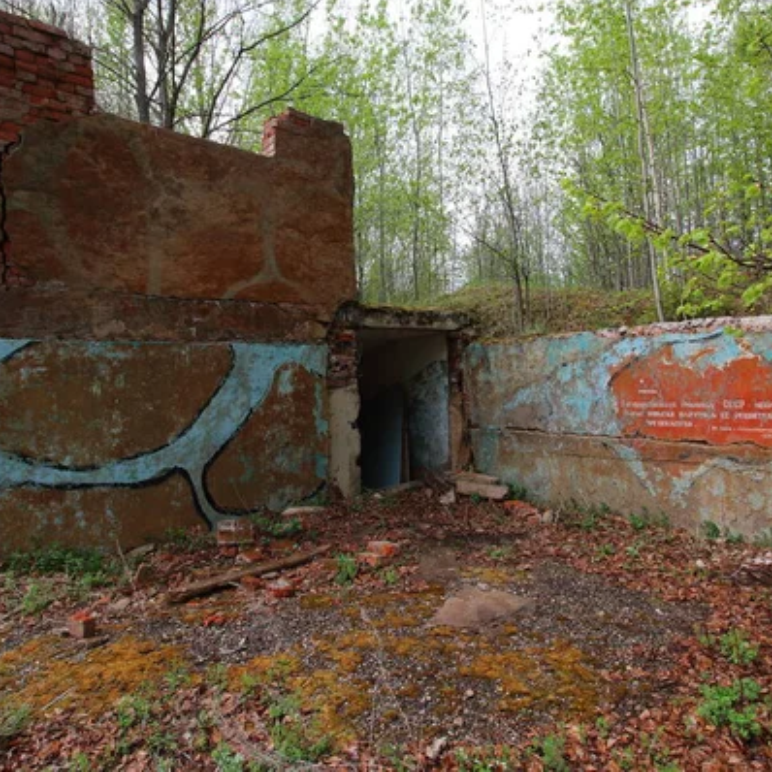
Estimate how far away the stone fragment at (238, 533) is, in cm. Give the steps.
Endpoints: (214, 531), (256, 531)
Real span: about 37.8 cm
Apparent span = 256 - 214 = 42 px
Focal length: about 550 px
Distance from the camera = focal length * real span / apparent span = 550 * 37.8 / 42 = 495.0 cm
